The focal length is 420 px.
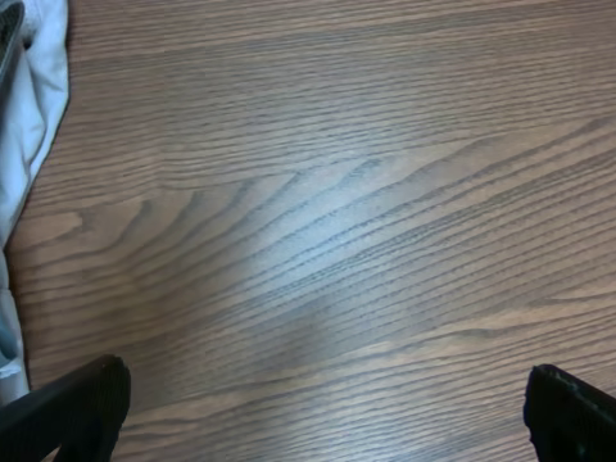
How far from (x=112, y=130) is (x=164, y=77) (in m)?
0.046

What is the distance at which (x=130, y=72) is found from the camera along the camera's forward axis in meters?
0.261

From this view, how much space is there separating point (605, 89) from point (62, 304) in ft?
1.318

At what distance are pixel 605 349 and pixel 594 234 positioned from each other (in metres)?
0.084

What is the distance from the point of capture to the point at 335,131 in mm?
274

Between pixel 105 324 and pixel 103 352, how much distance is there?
1.6cm

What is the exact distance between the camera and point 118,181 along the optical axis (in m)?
0.255

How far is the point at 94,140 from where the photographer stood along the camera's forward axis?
255 millimetres

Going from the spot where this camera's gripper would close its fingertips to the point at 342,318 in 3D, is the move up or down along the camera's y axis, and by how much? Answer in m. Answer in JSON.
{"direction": "down", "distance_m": 0.022}

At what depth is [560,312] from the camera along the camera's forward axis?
28.5 cm

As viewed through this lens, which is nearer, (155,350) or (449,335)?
(155,350)

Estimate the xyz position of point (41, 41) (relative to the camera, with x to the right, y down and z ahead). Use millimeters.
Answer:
(-145, -103, 234)

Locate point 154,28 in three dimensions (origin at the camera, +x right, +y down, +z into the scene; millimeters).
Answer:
(-96, -126, 265)

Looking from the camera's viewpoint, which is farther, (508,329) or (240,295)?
(508,329)

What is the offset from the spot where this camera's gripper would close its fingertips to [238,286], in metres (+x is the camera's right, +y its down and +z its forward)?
(-0.047, 0.000, 0.164)

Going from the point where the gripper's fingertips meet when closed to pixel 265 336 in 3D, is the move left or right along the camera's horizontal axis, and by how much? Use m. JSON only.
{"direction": "left", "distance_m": 0.030}

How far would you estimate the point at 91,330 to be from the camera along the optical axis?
0.246m

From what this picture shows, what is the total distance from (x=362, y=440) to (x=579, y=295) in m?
0.184

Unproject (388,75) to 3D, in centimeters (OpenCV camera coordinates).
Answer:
(5.5, -10.7, 28.2)

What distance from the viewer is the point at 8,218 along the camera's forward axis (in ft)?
0.756

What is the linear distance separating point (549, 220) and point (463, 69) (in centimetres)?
12.4

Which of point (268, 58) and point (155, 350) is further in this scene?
point (268, 58)

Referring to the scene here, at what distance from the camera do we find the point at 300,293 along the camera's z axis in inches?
10.36

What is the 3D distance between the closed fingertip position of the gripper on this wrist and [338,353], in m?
0.175

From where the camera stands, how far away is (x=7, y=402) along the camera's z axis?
0.220m
